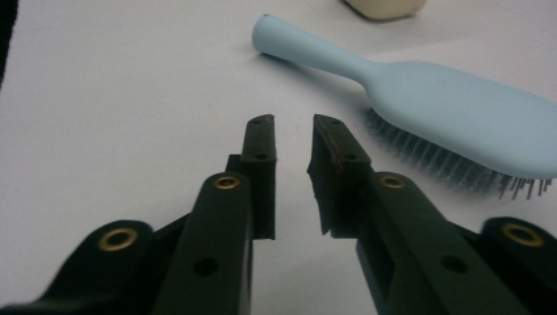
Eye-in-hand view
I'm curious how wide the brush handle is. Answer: Approx. 2.2 centimeters.
